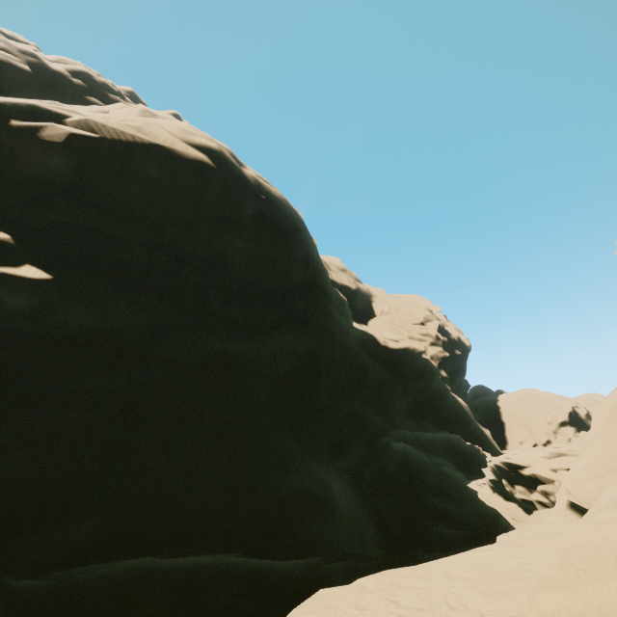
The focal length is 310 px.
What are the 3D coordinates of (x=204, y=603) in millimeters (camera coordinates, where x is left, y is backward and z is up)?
(5480, -16312, -15573)

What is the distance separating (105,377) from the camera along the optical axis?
51.4 ft

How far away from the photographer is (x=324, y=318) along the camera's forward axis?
29.9m

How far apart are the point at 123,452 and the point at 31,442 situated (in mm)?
3918

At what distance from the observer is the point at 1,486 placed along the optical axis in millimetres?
12812

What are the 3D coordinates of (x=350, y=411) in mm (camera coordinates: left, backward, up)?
(-4036, -29688, -9880)

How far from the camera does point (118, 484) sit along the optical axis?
14.3m

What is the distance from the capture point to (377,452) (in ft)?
92.0

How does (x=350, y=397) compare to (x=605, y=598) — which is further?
(x=350, y=397)

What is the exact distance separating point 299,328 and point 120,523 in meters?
17.4

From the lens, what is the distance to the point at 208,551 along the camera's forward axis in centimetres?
1455

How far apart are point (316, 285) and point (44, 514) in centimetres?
2349

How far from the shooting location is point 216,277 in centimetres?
2383

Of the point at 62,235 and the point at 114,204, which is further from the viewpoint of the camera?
the point at 114,204

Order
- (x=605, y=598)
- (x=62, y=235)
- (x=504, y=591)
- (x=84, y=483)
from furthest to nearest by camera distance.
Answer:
(x=62, y=235) > (x=84, y=483) > (x=504, y=591) > (x=605, y=598)

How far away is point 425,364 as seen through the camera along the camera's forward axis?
42750mm

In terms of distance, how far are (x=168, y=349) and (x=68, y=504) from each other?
8.53 meters

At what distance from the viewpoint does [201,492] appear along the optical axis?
1578cm

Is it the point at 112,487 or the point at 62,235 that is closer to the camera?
the point at 112,487

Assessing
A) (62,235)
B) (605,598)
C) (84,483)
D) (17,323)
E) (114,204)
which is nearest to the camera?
(605,598)

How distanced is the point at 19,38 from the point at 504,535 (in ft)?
277

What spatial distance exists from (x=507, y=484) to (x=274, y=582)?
14.3 metres

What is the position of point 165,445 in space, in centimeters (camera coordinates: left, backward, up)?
(751, -1619, -721)
